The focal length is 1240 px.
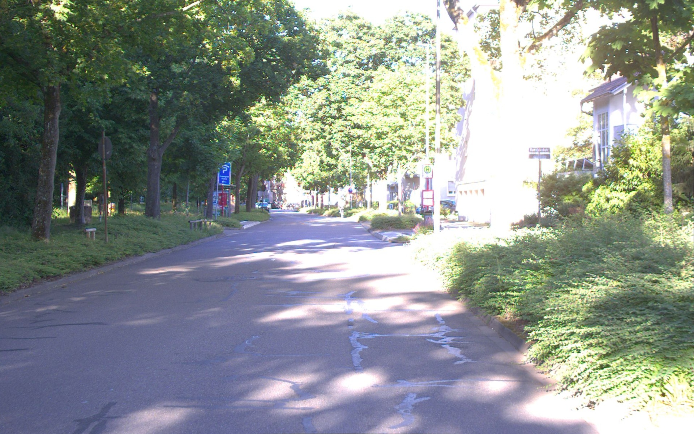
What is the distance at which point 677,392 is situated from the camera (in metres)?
8.52

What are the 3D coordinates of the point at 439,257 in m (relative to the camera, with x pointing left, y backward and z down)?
(-2.05, -26.78, 0.96)

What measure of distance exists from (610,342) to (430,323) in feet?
20.8

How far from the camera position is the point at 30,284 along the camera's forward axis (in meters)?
21.0

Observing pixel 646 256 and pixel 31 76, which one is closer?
pixel 646 256

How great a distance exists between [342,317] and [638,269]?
5.94m

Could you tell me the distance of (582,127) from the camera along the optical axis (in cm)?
7191

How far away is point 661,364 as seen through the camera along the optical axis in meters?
8.72

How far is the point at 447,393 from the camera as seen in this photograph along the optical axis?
10081 millimetres

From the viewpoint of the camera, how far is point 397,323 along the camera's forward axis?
51.4 feet

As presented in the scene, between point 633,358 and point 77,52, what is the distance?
954 inches

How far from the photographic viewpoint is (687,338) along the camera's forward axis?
880 cm

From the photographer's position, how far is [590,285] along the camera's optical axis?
11.4 metres

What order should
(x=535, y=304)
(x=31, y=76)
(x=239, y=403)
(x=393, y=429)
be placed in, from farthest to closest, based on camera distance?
(x=31, y=76)
(x=535, y=304)
(x=239, y=403)
(x=393, y=429)

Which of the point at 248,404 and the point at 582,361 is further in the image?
the point at 582,361

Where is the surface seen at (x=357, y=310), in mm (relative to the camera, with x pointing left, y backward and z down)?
(-180, -17350, 1367)

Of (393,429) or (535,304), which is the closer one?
(393,429)

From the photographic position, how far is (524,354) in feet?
41.8

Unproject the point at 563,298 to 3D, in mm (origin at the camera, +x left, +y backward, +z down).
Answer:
(-2053, -11604, 801)

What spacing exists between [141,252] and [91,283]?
8.55 metres

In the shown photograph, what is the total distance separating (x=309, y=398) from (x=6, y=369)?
337cm

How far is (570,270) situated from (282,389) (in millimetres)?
4464

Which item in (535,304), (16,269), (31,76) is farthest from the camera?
(31,76)
